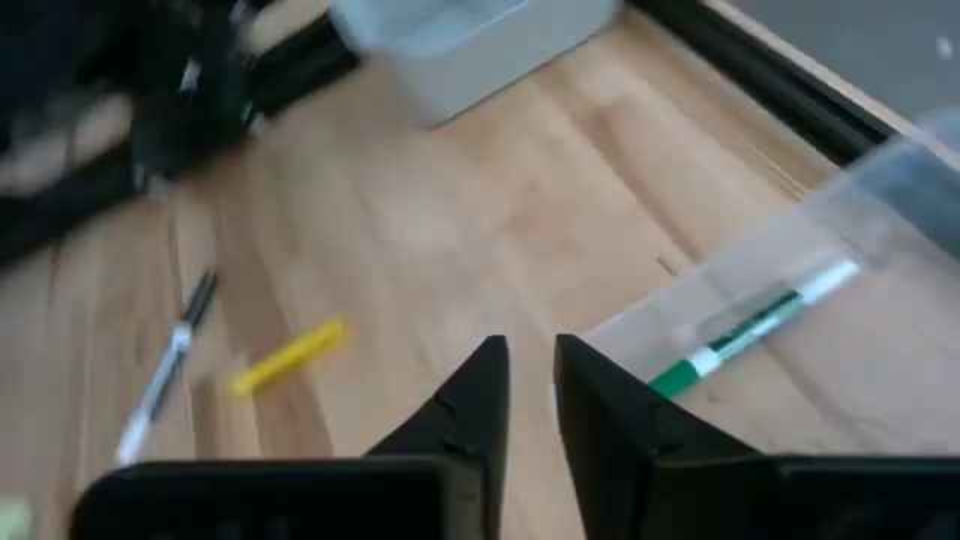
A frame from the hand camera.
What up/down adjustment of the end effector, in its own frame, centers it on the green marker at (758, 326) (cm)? down: 4.6 centimeters
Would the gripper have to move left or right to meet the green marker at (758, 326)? right
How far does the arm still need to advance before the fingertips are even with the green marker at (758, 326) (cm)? 10.2 centimeters
